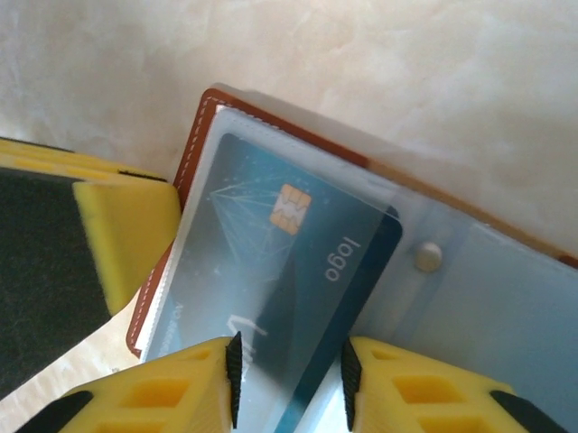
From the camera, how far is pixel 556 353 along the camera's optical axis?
7.0 centimetres

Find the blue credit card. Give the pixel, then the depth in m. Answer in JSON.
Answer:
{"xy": [272, 244], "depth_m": 0.092}

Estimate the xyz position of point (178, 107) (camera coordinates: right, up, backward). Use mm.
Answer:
(-37, 38, -119)

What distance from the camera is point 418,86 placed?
8.2 cm

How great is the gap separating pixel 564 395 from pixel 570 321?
0.015 metres

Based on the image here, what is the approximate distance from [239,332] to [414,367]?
47 millimetres

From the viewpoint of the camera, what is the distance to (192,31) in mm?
112

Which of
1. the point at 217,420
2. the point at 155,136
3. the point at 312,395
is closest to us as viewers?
the point at 217,420

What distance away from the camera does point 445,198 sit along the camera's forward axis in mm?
82

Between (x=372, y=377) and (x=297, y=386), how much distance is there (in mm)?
32

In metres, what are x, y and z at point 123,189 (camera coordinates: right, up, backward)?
(-0.041, 0.008, -0.088)

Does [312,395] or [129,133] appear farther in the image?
[129,133]

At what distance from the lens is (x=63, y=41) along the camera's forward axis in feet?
0.474

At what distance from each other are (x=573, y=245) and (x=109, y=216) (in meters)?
0.101

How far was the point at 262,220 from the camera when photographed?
0.305 feet

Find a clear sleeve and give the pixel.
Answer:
(492, 302)

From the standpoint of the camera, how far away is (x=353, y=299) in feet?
0.273

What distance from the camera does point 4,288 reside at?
0.072 meters

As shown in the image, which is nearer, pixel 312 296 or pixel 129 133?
pixel 312 296
